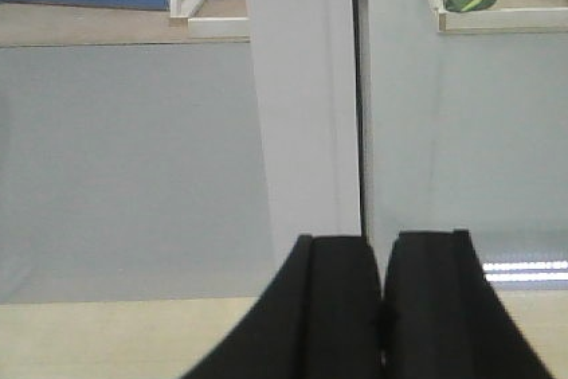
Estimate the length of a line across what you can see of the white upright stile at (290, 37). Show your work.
Real span ≈ 8.0 cm
Edge pixels: (250, 39), (352, 35)
Span in pixels = √((352 − 250)² + (39 − 35)²) = 102 px
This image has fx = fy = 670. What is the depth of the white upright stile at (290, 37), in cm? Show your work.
Depth = focal length × real span ÷ span in pixels = 670 × 8.0 ÷ 102 = 52.5 cm
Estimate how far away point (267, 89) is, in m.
0.535
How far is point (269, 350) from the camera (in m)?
0.084
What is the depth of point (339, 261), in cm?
10.7
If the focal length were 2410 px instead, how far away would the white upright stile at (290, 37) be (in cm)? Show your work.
Depth = focal length × real span ÷ span in pixels = 2410 × 8.0 ÷ 102 = 189.0 cm
